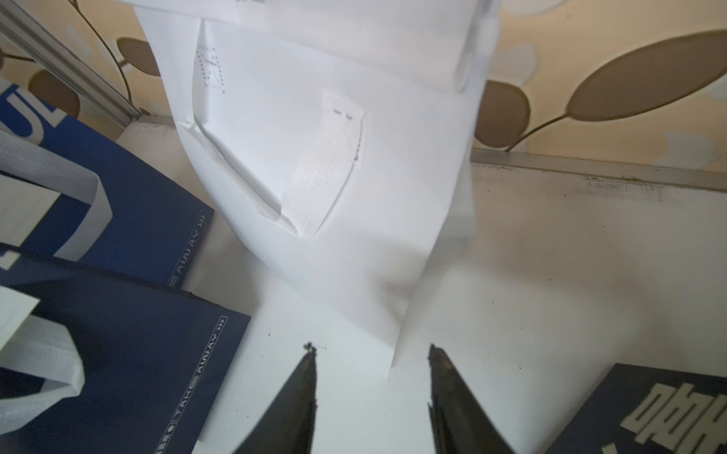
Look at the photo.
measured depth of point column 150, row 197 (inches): 10.6
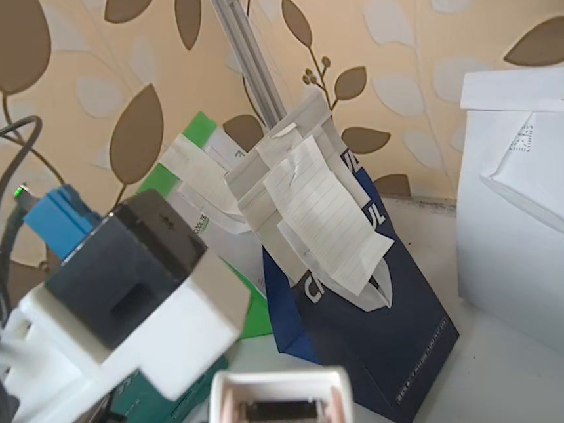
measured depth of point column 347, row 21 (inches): 25.7
